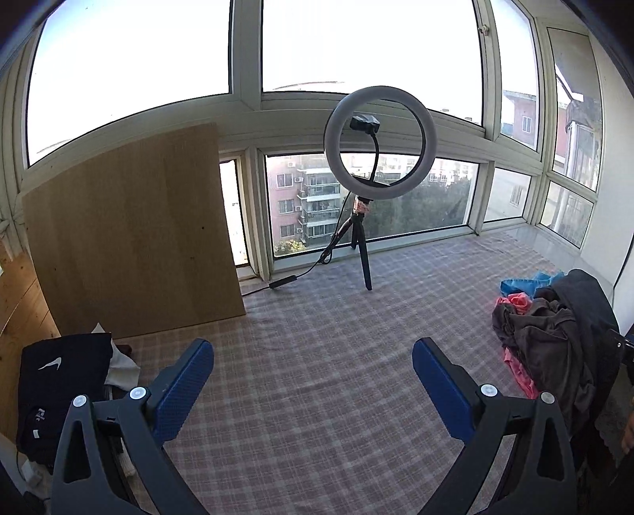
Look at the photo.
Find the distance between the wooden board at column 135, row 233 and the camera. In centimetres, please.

38.3 cm

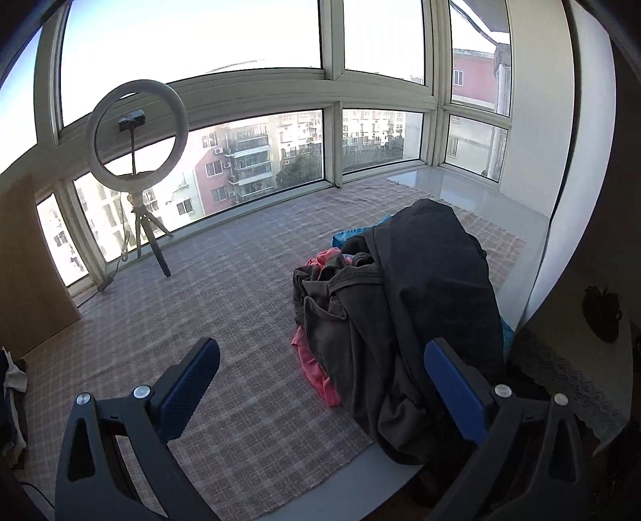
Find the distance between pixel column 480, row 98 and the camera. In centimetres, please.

88.2 cm

